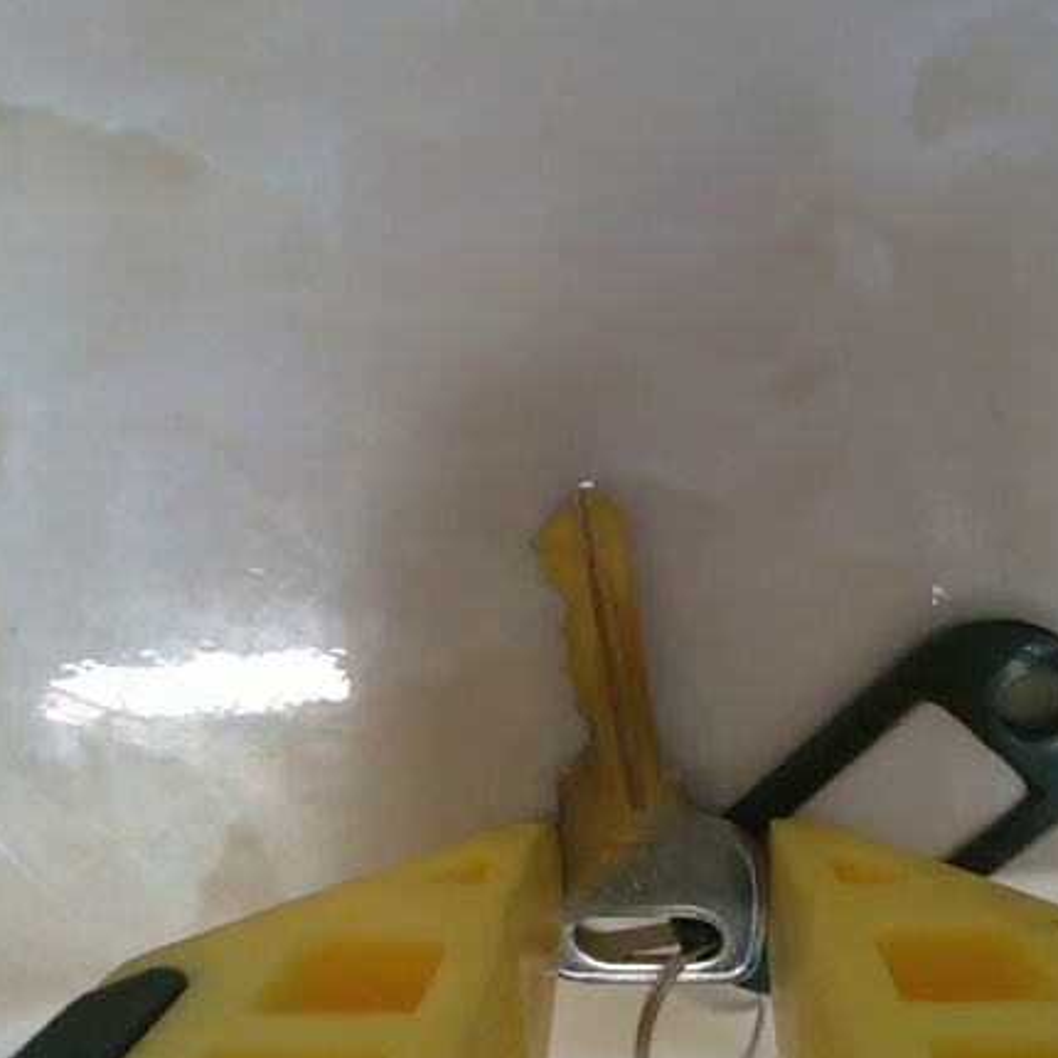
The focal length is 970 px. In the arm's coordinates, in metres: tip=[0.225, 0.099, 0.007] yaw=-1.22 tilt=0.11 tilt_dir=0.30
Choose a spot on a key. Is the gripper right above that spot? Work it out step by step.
Key: pixel (611, 640)
Where the gripper would land: (664, 865)
Error right in the picture ≈ -0.005 m
Error up in the picture ≈ 0.024 m
Picture right, in the arm's axes = (cos(yaw), sin(yaw)) = (cos(-1.22), sin(-1.22)) = (0.344, -0.939)
Picture up, in the arm's axes = (-sin(yaw), cos(yaw)) = (0.939, 0.344)
Move = error right × picture right + error up × picture up = -0.005 × (0.344, -0.939) + 0.024 × (0.939, 0.344) = (0.021, 0.013) m
Goal = tip + move = (0.225, 0.099) + (0.021, 0.013) = (0.246, 0.112) m
Length of the move = √(0.021² + 0.013²) = 0.025 m
Lined up (within 0.02 m)? 0.025 ≥ 0.02, so no
